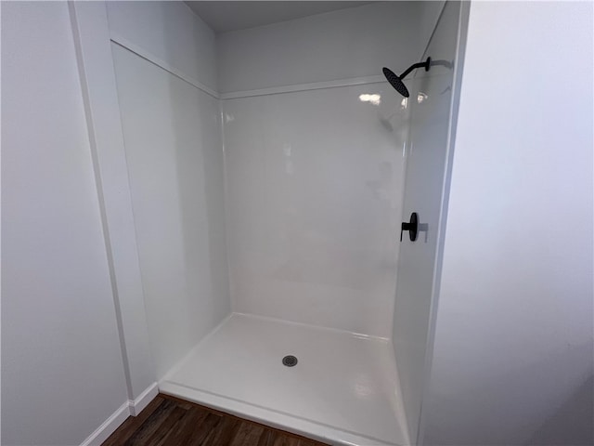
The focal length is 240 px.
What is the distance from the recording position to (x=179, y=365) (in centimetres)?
160

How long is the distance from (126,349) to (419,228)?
61.5 inches

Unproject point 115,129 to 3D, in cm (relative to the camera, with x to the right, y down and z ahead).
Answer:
(-83, -43, 110)

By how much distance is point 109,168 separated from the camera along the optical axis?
1084mm

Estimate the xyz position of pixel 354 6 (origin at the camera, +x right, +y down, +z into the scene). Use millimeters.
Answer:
(364, -1378, 1547)

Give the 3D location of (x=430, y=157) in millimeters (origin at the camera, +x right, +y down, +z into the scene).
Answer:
(555, -272, 1009)

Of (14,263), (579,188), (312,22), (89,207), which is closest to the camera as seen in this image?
(579,188)

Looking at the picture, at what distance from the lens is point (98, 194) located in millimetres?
1071

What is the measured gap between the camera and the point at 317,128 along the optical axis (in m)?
1.74

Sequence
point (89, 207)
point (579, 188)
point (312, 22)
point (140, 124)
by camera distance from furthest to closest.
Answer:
point (312, 22) > point (140, 124) > point (89, 207) > point (579, 188)

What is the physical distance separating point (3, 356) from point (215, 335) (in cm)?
127

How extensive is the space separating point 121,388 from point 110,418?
12 centimetres

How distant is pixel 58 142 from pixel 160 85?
654mm

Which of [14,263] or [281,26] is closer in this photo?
[14,263]

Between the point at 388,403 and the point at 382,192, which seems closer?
the point at 388,403

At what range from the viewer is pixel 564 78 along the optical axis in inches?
25.3

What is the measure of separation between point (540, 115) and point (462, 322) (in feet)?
2.16

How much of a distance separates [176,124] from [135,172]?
446mm

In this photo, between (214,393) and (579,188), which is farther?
(214,393)

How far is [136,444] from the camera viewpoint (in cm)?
115

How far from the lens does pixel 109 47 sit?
106 centimetres

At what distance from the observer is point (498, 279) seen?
76 cm

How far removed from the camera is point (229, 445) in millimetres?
1141
